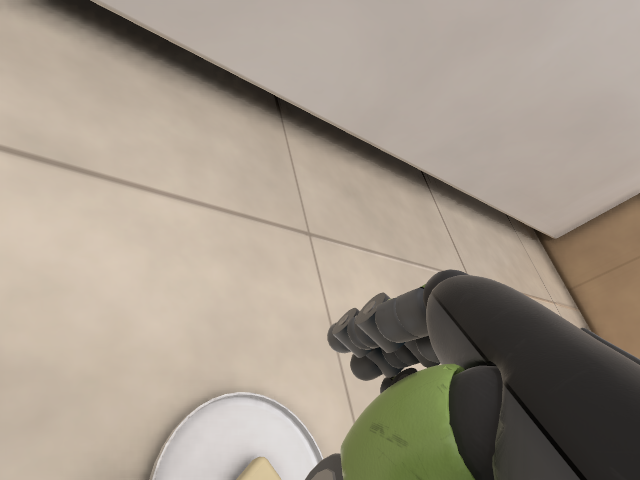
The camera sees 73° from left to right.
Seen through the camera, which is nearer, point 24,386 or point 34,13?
point 24,386

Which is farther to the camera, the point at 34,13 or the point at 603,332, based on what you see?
the point at 603,332

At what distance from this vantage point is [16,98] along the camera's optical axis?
15.33 inches

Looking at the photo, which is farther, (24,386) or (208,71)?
(208,71)

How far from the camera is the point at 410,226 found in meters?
0.775

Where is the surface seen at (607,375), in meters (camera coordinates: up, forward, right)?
(-0.022, 0.069, 0.046)

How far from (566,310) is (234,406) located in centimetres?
102.5

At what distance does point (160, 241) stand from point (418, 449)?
0.371m

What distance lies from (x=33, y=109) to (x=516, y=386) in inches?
18.10

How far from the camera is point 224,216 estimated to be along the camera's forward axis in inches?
18.96

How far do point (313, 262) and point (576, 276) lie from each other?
963 mm

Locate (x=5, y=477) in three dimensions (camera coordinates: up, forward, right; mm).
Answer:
(-138, 250, -183)

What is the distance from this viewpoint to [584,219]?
1.175 meters

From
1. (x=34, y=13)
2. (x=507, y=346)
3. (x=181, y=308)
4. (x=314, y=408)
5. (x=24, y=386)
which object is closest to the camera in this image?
(x=507, y=346)

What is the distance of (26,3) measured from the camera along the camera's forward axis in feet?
1.505

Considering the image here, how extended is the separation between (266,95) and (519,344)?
66.7 centimetres

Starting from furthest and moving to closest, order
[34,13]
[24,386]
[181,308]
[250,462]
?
[34,13] → [181,308] → [250,462] → [24,386]

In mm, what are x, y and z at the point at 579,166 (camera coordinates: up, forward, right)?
(161, 944, 569)

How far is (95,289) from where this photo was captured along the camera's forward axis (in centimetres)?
34.3

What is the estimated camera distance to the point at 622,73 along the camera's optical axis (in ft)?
2.384

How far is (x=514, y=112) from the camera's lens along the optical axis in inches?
29.58

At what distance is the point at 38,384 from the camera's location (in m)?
0.285

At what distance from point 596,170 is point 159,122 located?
3.085ft
